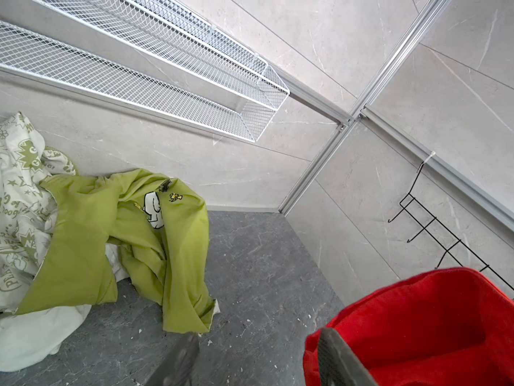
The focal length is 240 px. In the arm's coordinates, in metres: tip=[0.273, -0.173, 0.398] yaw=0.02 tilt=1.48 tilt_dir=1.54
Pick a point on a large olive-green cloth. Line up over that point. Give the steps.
Large olive-green cloth: pixel (101, 205)
Where the gripper would land: below the picture
Gap right in the picture ≈ -0.168 m
Gap up in the picture ≈ 0.296 m
Picture right, in the arm's axes = (cos(yaw), sin(yaw)) = (cos(0.02), sin(0.02)) = (1.000, 0.020)
Picture up, in the arm's axes = (-sin(yaw), cos(yaw)) = (-0.020, 1.000)
Move = gap right × picture right + gap up × picture up = -0.168 × (1.000, 0.020) + 0.296 × (-0.020, 1.000) = (-0.174, 0.293) m
New position = tip + move = (0.273, -0.173) + (-0.174, 0.293) = (0.099, 0.120) m
Distance to move = √((-0.174)² + 0.293²) = 0.341 m
Lined up to begin with (within 0.02 m)? 0.341 ≥ 0.02, so no
